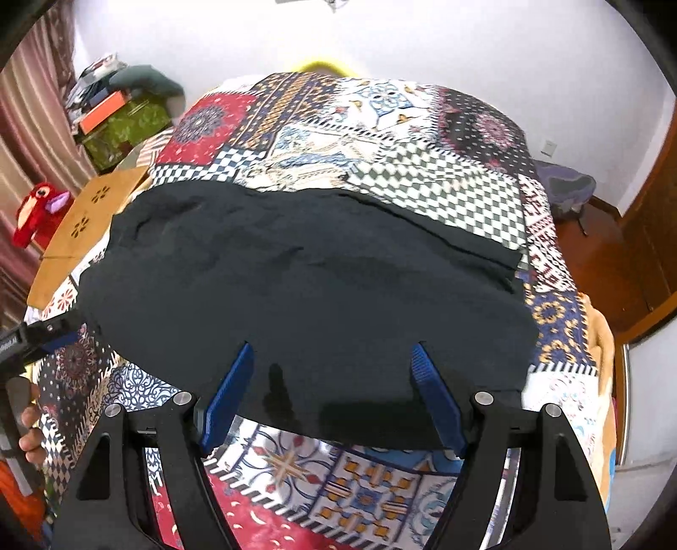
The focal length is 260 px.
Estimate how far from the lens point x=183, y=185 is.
~223 millimetres
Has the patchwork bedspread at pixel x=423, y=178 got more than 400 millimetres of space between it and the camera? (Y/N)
N
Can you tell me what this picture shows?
A dark piece of fabric lies spread over a colourful patchwork bedspread, with a black gripper with blue pads reaching in from the bottom and part of a hand at the left.
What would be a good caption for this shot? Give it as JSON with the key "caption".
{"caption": "Gripper poised over a dark cloth on a patchwork-covered bed"}
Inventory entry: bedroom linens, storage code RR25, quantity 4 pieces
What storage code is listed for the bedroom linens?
The storage code listed is RR25.
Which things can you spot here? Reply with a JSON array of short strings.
["black cloth", "patchwork bedspread", "gripper jaws with blue pads", "hand holding a black device", "red plush toy", "brown cardboard", "pile of items", "curtain", "white wall"]
